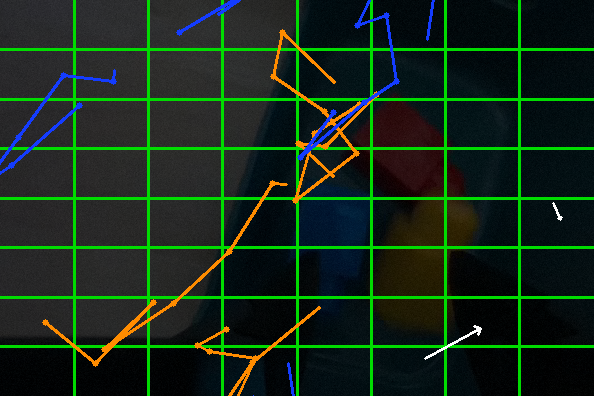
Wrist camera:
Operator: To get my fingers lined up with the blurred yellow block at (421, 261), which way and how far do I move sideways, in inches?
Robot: Measured left/right from the fingertips, the blurred yellow block at (421, 261) sits 0.8 in to the right.
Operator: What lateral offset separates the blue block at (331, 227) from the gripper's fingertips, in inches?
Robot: The arm's lateral step to align the jaws with the blue block at (331, 227) is 0.7 in to the left.
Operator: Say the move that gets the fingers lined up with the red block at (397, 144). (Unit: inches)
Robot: Lining the jaws up with the red block at (397, 144) requires a translation of 0.4 in to the right and 0.9 in up.
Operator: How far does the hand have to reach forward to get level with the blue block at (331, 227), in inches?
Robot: In the pointing direction, the distance still to close between the jaws and the blue block at (331, 227) is 1.7 in.
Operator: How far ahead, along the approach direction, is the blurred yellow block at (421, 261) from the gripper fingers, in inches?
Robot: Moving straight along its axis, the tool tip reaches the level of the blurred yellow block at (421, 261) after 1.5 in.
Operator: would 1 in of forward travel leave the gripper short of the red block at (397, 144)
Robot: Yes.
